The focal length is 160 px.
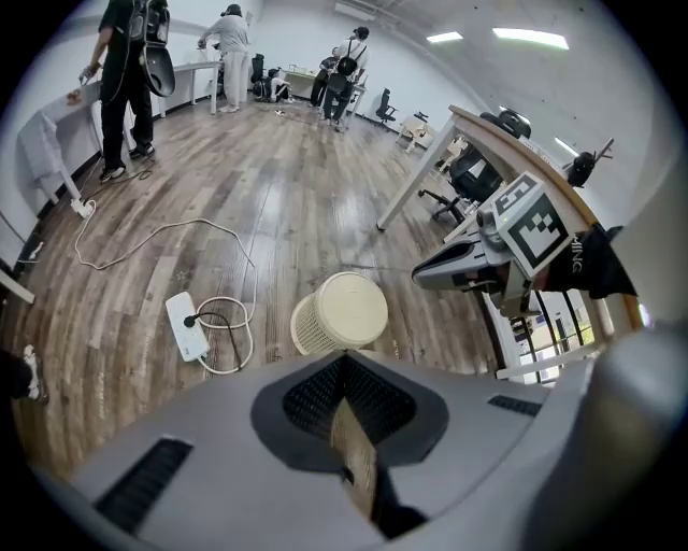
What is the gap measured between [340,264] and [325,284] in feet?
1.23

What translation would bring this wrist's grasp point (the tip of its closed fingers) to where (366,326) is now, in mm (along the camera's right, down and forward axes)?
(44, 76, 259)

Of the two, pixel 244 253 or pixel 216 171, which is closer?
pixel 244 253

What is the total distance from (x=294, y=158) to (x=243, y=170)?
18.04 inches

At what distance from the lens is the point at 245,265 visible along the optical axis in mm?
587

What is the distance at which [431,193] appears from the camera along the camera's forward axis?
158.5 centimetres

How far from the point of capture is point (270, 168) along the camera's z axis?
0.97 m

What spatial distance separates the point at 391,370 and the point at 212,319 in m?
0.61

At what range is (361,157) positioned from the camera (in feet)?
5.49

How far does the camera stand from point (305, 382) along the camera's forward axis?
0.220ft

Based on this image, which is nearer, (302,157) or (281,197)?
(281,197)

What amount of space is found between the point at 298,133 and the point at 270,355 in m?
2.18

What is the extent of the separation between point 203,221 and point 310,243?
53.0 centimetres

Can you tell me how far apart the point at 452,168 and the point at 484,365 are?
1.66 metres

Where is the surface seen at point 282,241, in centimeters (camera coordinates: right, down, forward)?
(-28.1, -13.9, 70.5)

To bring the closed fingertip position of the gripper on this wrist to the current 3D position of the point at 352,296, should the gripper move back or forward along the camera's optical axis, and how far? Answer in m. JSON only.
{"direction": "forward", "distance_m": 0.285}

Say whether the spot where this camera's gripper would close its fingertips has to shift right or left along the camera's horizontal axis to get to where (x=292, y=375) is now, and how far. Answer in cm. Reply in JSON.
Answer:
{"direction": "left", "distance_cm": 3.3}

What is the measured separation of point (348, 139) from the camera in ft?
6.50

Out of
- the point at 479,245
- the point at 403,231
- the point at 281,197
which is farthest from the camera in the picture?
the point at 403,231

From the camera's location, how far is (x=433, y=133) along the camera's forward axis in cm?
256.1

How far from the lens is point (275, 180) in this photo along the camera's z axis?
916mm

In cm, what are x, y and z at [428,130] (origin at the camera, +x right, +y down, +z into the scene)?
(177.5, -297.3, 252.2)

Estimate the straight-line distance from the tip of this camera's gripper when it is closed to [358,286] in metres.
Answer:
0.31

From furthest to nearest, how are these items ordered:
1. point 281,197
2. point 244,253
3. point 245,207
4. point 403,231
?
1. point 403,231
2. point 281,197
3. point 245,207
4. point 244,253

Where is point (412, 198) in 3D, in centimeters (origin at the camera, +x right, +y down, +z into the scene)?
(71.4, -76.9, 153.2)

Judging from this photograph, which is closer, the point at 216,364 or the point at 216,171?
the point at 216,364

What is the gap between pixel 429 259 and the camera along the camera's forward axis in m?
0.22
